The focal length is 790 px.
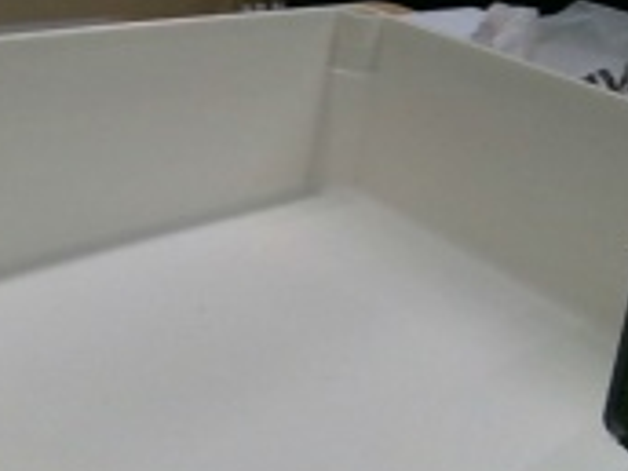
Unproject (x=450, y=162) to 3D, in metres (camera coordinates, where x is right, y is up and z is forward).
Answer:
(0.052, 0.029, 0.336)

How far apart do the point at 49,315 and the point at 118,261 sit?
0.139 ft

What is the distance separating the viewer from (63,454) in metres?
0.20

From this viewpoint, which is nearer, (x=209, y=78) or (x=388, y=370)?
(x=388, y=370)

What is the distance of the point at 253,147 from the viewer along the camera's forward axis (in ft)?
1.10

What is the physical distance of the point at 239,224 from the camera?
0.33 m

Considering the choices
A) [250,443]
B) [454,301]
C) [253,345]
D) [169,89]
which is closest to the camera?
[250,443]

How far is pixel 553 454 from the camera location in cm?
24.8

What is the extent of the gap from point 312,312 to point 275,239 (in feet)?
0.16

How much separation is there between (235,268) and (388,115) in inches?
3.91

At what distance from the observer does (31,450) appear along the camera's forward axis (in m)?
0.20

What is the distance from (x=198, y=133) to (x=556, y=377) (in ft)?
0.50

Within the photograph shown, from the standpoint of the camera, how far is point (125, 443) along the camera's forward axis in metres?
0.21

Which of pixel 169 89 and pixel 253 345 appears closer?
pixel 253 345

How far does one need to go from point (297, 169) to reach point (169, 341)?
130mm

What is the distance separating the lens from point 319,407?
245mm

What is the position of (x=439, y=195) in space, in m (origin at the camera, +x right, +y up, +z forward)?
(0.049, 0.016, 0.342)

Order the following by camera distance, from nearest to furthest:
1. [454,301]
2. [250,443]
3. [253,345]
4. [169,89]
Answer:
[250,443] → [253,345] → [169,89] → [454,301]

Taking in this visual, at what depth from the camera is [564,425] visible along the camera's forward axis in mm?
262

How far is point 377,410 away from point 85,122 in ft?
0.45

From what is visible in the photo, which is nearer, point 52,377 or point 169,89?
point 52,377

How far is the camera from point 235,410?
23.6cm

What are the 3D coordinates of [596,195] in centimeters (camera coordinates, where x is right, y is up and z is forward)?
(9.5, 1.4, 30.2)
